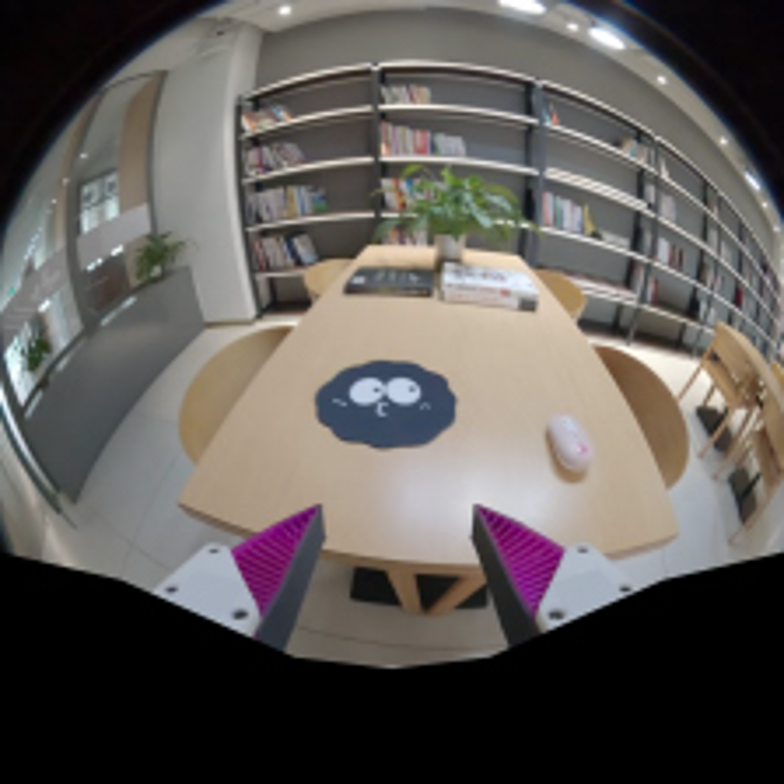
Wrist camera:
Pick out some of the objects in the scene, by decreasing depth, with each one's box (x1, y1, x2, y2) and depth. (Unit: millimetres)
- green potted plant: [136, 231, 186, 284], 1748 mm
- wooden chair: [304, 259, 350, 301], 1131 mm
- wooden chair: [536, 270, 588, 322], 1056 mm
- black book: [346, 266, 434, 298], 824 mm
- green potted plant: [374, 164, 539, 270], 754 mm
- white book: [441, 290, 525, 312], 752 mm
- wooden chair: [178, 326, 290, 462], 616 mm
- dark gray mouse pad: [315, 360, 455, 448], 464 mm
- white computer mouse: [546, 416, 595, 472], 355 mm

